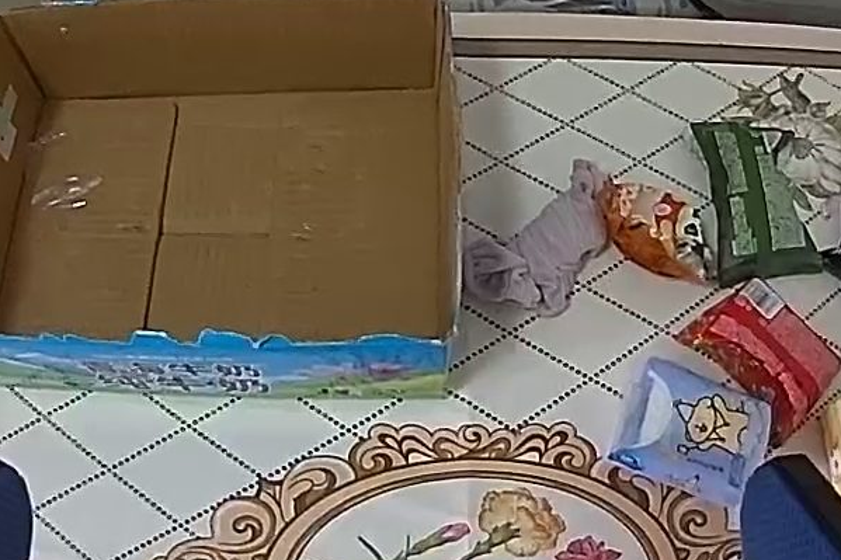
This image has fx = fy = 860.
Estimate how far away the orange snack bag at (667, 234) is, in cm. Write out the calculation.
Physical span ≈ 7.5 cm
Edge pixels: (603, 219), (706, 243)
Span in pixels = sqrt((706 - 603)^2 + (243 - 219)^2) = 106 px
Distance from the camera = focal length * physical span / span in pixels = 860 * 7.5 / 106 = 60.8 cm
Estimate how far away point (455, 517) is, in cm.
51.0
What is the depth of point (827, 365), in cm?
53.7
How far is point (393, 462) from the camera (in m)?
0.529
